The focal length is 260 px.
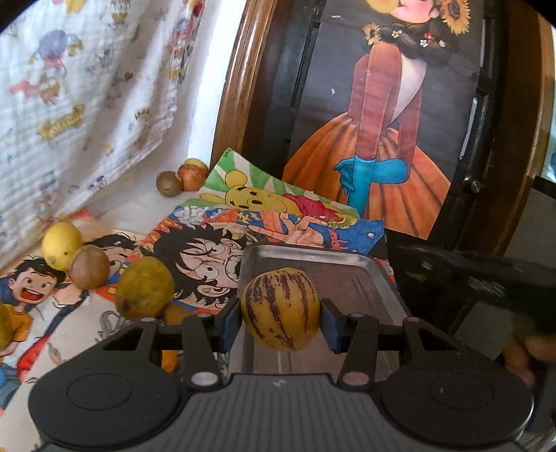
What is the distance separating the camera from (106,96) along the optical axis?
0.24 m

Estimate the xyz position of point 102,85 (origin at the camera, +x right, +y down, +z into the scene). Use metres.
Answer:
(-0.219, -0.192, 0.216)

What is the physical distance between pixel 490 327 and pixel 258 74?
95.0 centimetres

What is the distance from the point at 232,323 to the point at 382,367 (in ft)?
0.58

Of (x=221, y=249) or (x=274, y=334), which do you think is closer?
(x=274, y=334)

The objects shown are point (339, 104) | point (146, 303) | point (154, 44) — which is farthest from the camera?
point (339, 104)

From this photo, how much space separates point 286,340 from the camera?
120 mm

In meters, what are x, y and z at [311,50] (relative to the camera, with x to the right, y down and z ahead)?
(0.096, -0.591, 0.630)

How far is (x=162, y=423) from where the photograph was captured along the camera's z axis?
0.04 metres

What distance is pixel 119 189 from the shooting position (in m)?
0.38

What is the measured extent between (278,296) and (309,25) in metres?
0.85

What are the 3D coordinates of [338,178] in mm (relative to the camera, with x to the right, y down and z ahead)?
(190, -206, 807)

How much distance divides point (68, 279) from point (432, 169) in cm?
97.4

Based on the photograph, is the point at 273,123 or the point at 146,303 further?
the point at 273,123

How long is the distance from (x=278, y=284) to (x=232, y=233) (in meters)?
0.28

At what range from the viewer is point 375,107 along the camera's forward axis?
68.8 cm

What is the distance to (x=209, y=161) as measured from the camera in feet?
2.00

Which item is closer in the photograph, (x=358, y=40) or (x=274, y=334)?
(x=274, y=334)

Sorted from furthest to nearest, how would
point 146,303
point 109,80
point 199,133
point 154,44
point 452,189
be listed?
point 452,189 → point 199,133 → point 154,44 → point 109,80 → point 146,303

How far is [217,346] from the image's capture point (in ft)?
0.31

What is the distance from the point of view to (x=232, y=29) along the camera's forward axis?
0.46 meters

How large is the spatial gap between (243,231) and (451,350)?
361mm

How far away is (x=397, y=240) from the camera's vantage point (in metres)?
0.88
